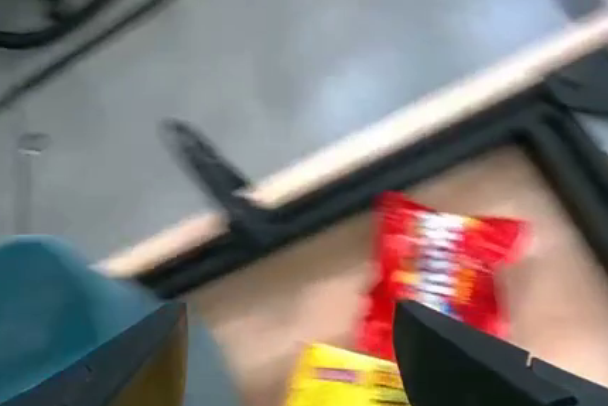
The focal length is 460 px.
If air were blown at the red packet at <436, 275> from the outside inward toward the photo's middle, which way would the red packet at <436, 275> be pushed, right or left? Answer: left
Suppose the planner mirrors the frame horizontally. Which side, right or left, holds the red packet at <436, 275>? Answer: left
